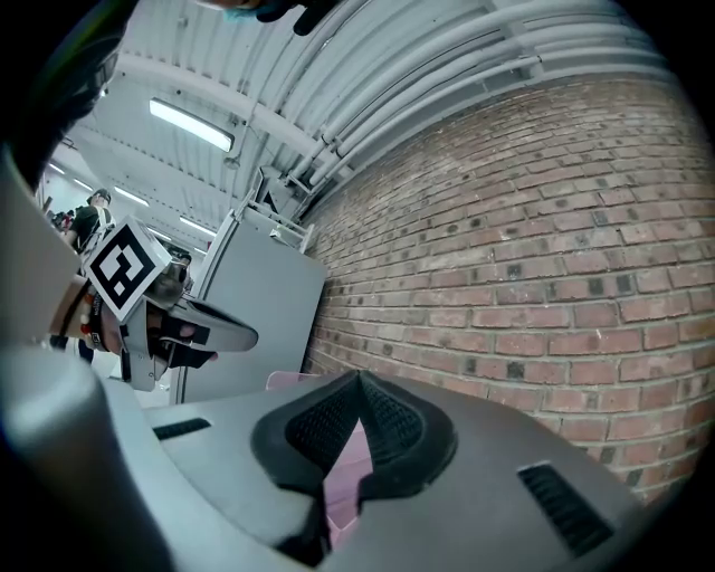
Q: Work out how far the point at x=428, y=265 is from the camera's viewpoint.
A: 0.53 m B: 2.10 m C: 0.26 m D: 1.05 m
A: A
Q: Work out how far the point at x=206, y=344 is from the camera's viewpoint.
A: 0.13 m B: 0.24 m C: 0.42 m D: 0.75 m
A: A
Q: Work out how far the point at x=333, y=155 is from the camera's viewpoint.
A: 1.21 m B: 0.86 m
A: A
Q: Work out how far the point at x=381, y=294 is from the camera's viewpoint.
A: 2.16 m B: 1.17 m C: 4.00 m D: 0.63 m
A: D
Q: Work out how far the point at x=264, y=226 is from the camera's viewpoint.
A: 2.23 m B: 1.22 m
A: B
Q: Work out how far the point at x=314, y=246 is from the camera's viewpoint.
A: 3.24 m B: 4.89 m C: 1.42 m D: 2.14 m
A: C
